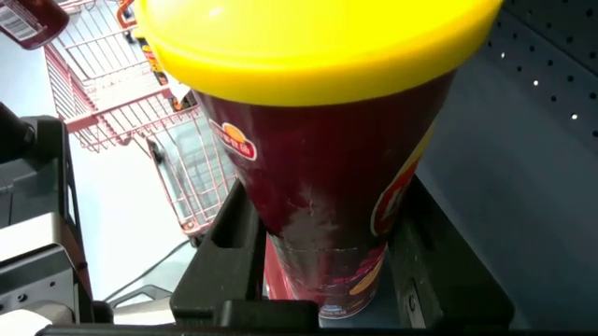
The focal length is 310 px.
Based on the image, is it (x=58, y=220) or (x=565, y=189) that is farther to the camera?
(x=58, y=220)

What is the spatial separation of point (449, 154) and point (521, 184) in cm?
6.2

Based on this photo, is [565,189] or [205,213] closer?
[565,189]

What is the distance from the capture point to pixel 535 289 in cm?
21.6

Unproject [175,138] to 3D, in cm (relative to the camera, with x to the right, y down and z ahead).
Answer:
(-61.4, -15.1, 152.6)

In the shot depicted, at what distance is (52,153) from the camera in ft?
1.61

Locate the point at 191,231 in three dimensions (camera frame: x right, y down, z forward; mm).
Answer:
(-436, 251, 1246)

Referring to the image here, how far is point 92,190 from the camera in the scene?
141.4cm

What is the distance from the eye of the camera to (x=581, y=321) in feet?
0.67

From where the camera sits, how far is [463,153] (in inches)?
11.21

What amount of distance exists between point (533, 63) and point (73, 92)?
977 millimetres

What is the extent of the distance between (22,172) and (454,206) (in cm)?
59.0

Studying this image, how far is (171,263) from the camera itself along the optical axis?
47.60 inches

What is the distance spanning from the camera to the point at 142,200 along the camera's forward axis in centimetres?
135.9

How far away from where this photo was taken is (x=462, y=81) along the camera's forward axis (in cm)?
34.1

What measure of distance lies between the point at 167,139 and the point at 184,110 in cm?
85.1

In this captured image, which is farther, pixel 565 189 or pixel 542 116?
pixel 542 116
